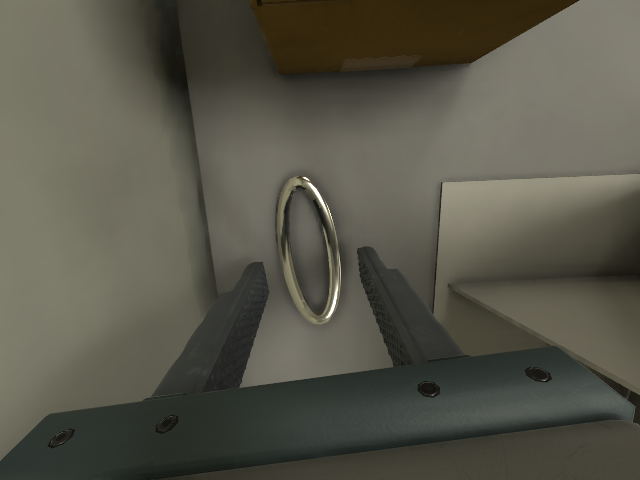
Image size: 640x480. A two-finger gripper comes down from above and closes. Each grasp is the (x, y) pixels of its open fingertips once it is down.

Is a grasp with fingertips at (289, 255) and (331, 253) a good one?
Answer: No

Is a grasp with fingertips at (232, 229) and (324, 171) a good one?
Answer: No

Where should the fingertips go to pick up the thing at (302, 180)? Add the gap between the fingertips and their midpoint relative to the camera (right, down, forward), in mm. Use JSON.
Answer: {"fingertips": [[267, 258], [353, 250]], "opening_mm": 68, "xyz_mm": [-8, 11, 238]}

